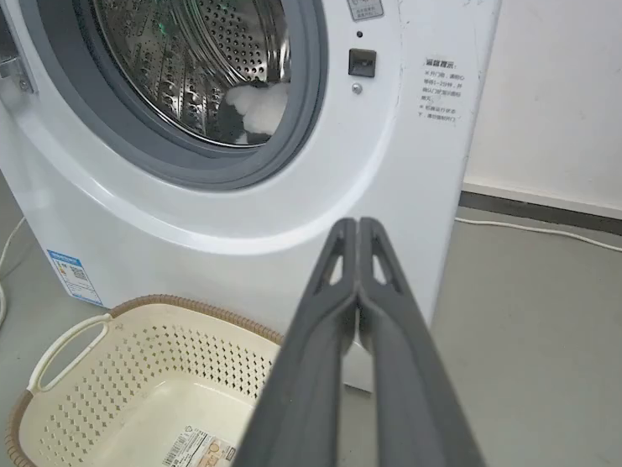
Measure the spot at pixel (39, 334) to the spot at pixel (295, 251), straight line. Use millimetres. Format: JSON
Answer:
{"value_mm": 542}
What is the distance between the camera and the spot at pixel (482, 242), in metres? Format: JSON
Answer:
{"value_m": 0.857}
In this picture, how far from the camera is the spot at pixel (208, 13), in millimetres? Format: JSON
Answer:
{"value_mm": 762}
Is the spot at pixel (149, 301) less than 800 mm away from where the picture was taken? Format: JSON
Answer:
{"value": true}
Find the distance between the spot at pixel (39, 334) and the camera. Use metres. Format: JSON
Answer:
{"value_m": 0.738}
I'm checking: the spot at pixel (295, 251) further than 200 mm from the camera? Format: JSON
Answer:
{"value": true}
